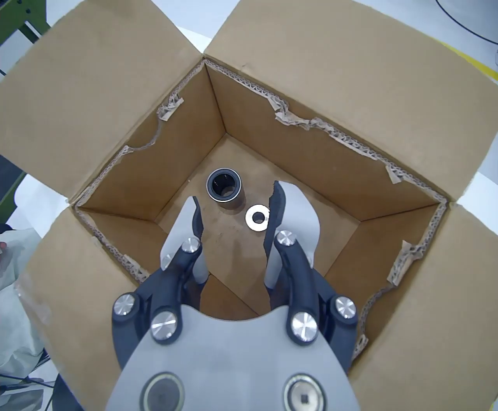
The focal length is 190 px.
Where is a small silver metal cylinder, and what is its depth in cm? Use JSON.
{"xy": [223, 184], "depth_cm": 29.1}
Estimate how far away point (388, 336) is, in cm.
13.2
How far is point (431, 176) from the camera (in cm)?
15.0
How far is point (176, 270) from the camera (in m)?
0.08
